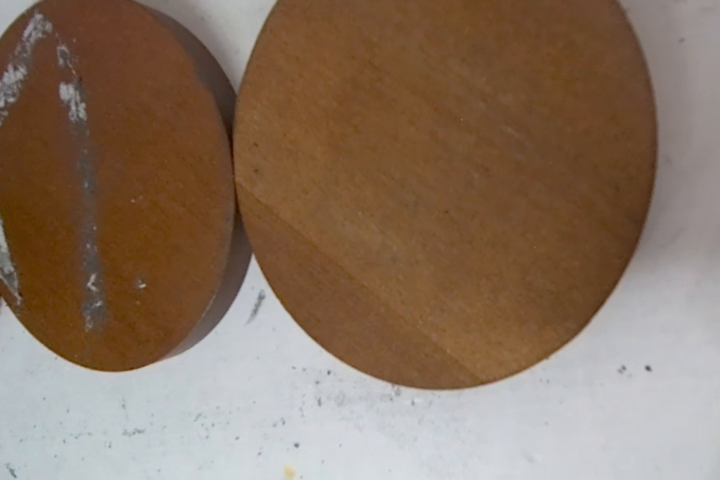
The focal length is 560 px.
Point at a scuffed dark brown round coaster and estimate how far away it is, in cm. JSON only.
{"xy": [101, 181], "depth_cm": 17.2}
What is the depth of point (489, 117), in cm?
13.1
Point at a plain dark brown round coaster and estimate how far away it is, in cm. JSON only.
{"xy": [445, 147], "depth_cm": 13.6}
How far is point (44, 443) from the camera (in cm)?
21.2
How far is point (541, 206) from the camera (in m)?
0.13
